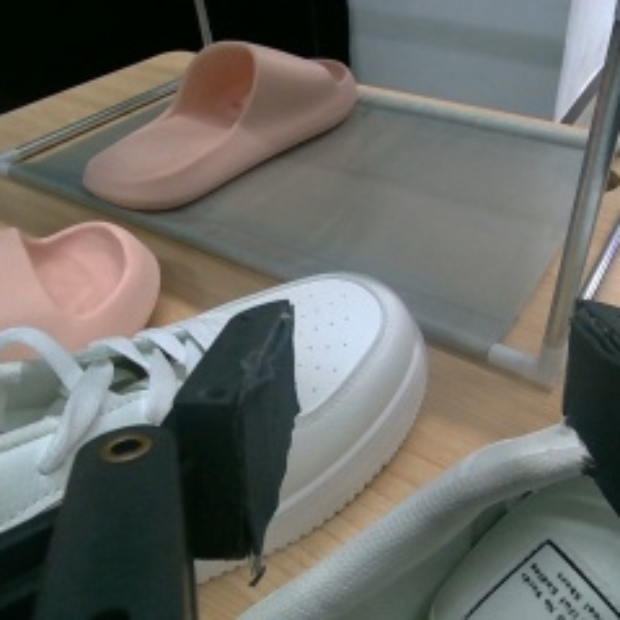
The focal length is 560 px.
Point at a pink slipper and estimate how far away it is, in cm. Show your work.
Location: (262, 96)
Endpoints: (85, 184), (320, 60)
Span in the image = sqrt((320 - 85)^2 + (184 - 60)^2) = 266 px
True span ≈ 21.2 cm
Depth = focal length * true span / span in the image = 560 * 21.2 / 266 = 44.6 cm
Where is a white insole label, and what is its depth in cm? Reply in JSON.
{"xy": [546, 590], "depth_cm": 14.5}
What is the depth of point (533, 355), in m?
0.288
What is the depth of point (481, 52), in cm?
170.7
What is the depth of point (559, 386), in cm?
27.5
